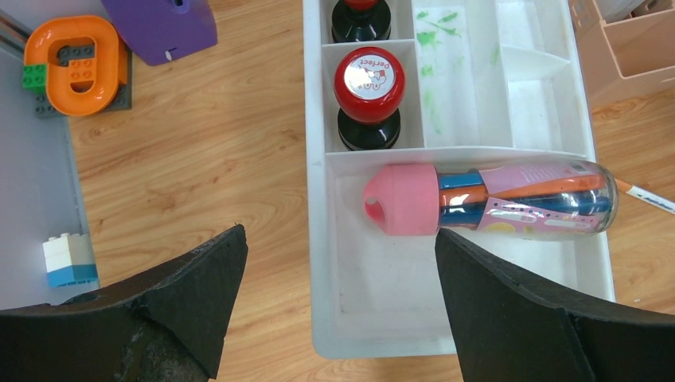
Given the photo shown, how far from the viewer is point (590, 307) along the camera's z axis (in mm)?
70

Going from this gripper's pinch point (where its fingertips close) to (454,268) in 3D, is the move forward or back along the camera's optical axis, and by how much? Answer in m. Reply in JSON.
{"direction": "back", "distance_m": 0.024}

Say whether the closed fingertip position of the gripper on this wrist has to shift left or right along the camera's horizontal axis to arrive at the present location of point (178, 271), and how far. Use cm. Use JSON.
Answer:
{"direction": "left", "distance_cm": 4.4}

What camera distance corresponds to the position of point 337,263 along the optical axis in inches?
8.57

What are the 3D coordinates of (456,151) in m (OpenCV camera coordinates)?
(0.060, -0.023, 0.183)

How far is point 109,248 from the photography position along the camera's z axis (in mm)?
439

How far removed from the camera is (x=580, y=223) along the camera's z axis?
0.183 metres

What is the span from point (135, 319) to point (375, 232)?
0.166 m

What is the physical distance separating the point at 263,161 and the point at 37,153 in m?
0.304

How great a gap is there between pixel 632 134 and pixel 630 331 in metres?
0.512

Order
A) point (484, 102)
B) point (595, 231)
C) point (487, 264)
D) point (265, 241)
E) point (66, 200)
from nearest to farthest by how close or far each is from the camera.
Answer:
1. point (487, 264)
2. point (595, 231)
3. point (484, 102)
4. point (265, 241)
5. point (66, 200)

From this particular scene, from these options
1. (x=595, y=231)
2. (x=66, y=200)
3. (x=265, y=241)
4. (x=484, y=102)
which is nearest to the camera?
(x=595, y=231)

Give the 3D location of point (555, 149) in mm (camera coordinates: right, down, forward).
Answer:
(142, -30, 228)

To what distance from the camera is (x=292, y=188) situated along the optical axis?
441 millimetres

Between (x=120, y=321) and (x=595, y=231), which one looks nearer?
(x=120, y=321)

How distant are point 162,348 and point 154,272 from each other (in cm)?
2.2

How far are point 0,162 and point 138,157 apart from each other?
14.3cm

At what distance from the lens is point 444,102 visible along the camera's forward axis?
23.7cm

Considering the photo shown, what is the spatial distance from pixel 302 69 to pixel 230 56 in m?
0.104

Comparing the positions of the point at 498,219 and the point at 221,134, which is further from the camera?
the point at 221,134

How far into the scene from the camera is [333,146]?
8.92 inches

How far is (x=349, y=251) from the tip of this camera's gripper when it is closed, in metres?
0.076

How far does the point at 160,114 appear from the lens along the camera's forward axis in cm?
46.5

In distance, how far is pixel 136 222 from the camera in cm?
44.3

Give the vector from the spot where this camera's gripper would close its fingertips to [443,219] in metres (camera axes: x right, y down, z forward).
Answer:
(0.056, -0.004, 0.040)

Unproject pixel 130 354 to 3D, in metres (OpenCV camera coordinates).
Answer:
(-0.042, 0.032, 0.067)

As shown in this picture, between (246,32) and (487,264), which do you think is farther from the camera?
(246,32)
